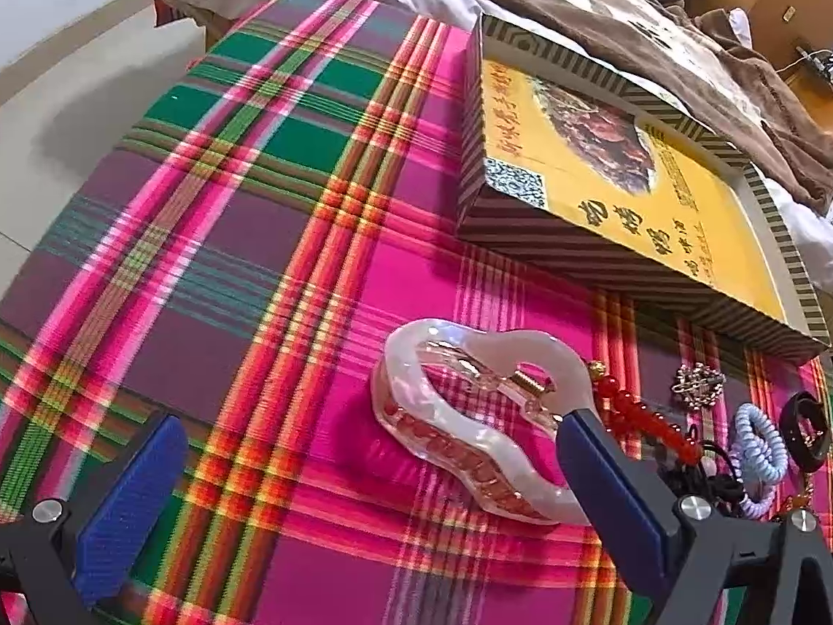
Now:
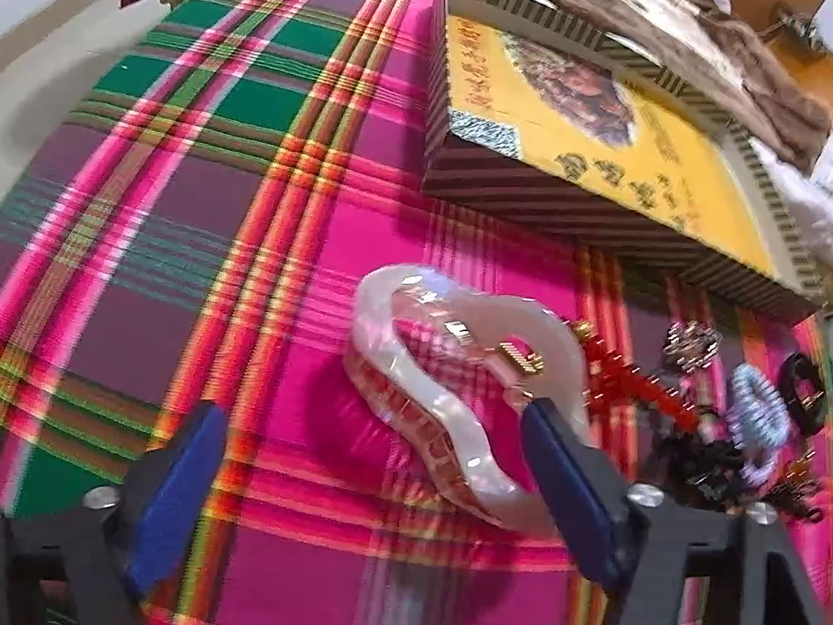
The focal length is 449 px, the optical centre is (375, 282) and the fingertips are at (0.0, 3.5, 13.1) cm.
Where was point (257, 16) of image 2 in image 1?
[301, 54]
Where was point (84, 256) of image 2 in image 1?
[139, 280]
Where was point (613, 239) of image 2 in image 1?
[629, 284]
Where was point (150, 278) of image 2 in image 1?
[204, 306]
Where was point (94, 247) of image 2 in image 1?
[149, 272]
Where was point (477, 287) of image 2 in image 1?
[503, 327]
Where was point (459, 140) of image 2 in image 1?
[492, 190]
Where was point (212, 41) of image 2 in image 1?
[258, 78]
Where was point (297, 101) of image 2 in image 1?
[340, 142]
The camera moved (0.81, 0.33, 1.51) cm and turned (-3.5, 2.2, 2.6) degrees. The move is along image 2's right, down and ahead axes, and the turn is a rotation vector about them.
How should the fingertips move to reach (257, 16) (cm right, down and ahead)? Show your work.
In image 1: (301, 54)
Lens distortion: too large to triangulate
Estimated depth: about 24.1 cm
Right of the camera: about -7.4 cm
Down from the camera: about -16.9 cm
Offset = (right, down, depth) - fingertips = (-7.4, -16.9, 24.1) - (0.0, 3.5, 13.1) = (-7.4, -20.4, 11.0) cm
Between the fingers? no
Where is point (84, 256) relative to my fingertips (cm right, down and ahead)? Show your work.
In image 1: (139, 280)
Lens distortion: too large to triangulate
Estimated depth: about 13.6 cm
Right of the camera: about -10.4 cm
Down from the camera: about -0.9 cm
Offset = (right, down, depth) - fingertips = (-10.4, -0.9, 13.6) - (0.0, 3.5, 13.1) = (-10.4, -4.4, 0.5) cm
Between the fingers? no
